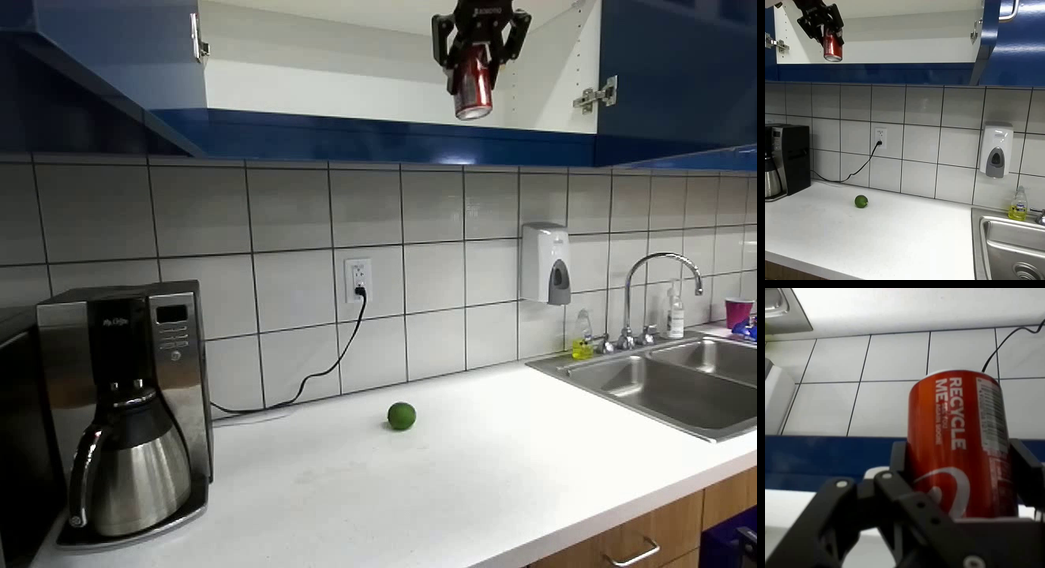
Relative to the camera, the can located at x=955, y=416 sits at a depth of 140 millimeters.
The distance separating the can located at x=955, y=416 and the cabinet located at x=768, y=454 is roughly 303 millimeters.
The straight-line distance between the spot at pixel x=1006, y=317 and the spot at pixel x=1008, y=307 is 37 millimeters.
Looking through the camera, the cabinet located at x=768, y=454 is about 364 millimeters away.
